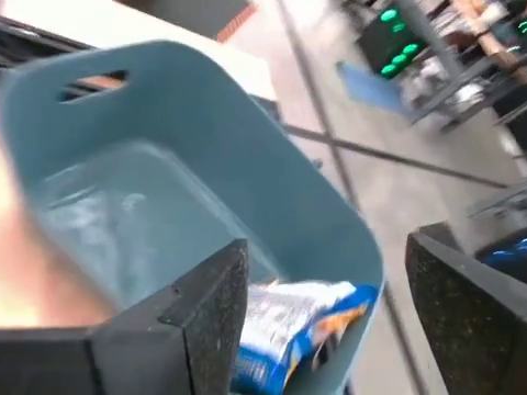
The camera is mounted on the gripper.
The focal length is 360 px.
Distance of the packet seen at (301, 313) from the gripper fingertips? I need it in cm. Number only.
15.8
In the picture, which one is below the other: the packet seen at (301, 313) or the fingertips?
the packet seen at (301, 313)
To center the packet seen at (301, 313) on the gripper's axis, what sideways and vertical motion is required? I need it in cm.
left by 0.1, down by 10.9
